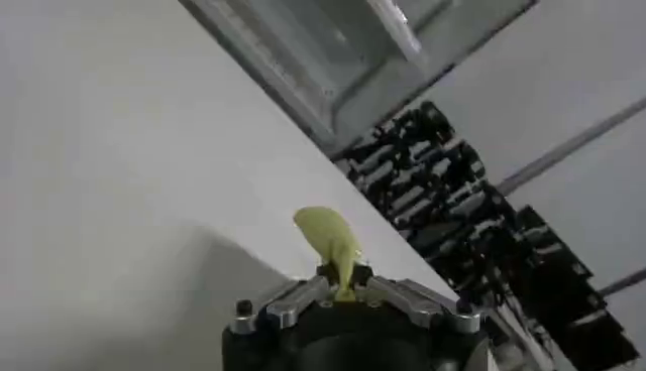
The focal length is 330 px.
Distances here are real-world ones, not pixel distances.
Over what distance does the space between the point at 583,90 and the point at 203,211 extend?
2.04m

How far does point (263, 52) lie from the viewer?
103.0 cm

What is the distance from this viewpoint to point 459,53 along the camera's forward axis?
898 mm

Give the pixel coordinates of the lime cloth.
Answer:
(327, 234)

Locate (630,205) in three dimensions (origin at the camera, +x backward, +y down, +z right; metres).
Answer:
(-2.034, 0.095, 1.884)

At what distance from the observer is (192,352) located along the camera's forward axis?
19.3cm

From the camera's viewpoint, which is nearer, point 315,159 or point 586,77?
point 315,159

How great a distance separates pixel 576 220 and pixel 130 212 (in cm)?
253.9

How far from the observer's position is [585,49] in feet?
5.10

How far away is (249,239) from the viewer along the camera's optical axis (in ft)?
1.00

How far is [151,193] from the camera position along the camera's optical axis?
24.2 centimetres

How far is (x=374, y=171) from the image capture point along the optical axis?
4.161 feet

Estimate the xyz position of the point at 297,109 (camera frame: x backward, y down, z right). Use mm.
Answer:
(-1029, -248, -83)

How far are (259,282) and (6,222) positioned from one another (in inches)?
6.57

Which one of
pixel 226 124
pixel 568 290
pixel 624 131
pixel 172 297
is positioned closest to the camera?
pixel 172 297

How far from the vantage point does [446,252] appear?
1.56 m

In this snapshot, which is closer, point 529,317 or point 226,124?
point 226,124

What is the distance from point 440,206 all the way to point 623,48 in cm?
112.6
